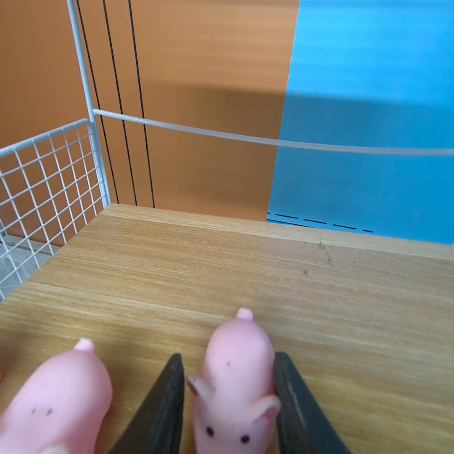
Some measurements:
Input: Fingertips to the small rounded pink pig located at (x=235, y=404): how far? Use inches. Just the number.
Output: 0.7
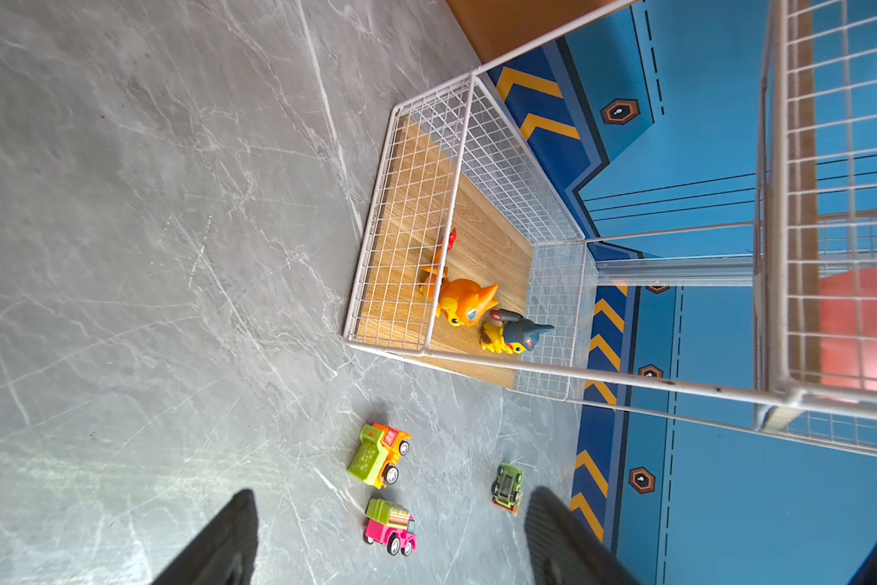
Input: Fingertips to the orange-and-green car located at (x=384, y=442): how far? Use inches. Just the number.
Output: 8.0
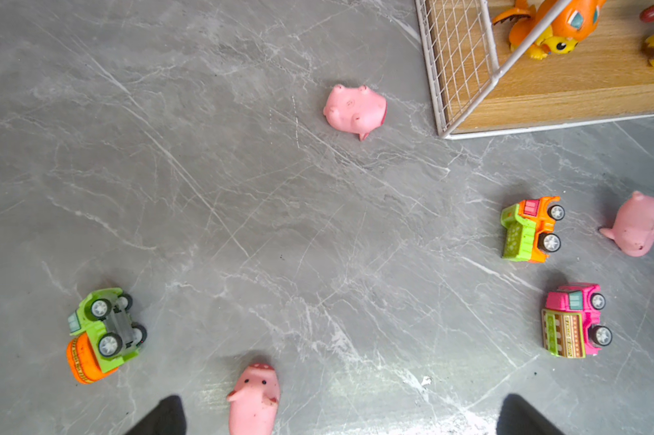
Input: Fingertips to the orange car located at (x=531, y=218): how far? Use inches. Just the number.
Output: 8.2
